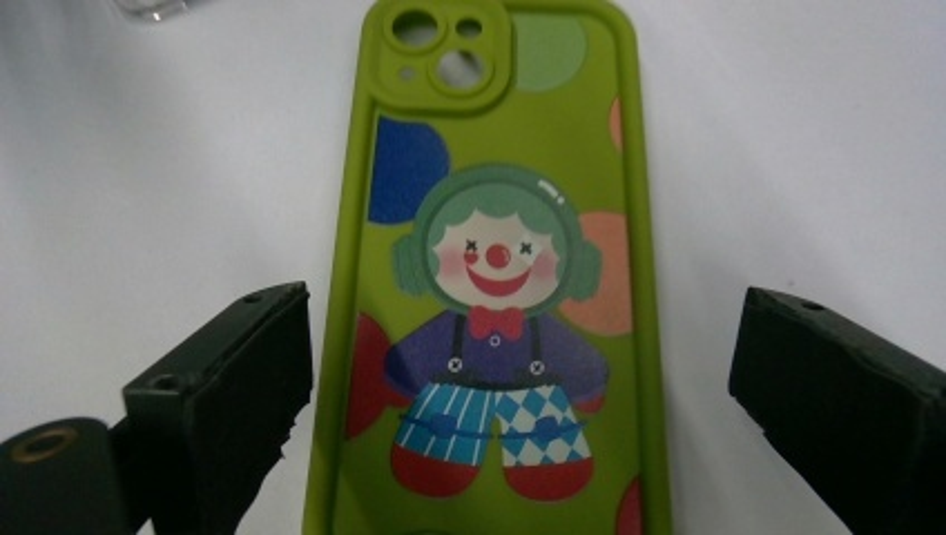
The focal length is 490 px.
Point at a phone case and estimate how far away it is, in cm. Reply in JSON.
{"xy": [491, 417], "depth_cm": 10.6}
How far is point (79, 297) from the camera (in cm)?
12.2
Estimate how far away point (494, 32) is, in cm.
13.2
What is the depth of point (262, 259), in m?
0.126
